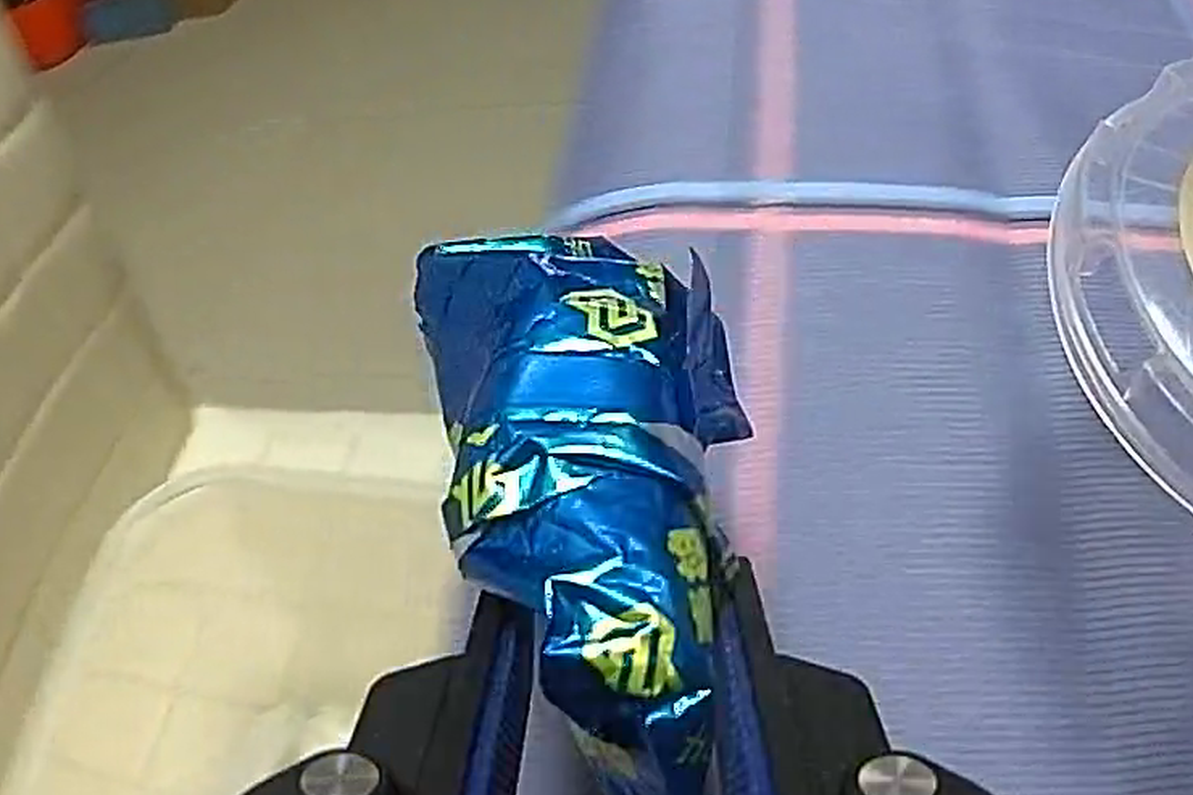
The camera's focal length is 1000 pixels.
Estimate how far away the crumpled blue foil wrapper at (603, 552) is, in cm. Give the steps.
Real size ≈ 2.9 cm
Opposite edges: (461, 571), (719, 537)
Size in pixels = √((719 - 461)² + (571 - 537)²) = 260 px
Depth = focal length · real size / size in pixels = 1000 · 2.9 / 260 = 11.2 cm
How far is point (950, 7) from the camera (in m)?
0.300
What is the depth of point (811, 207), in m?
0.237
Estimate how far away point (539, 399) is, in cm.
11.4
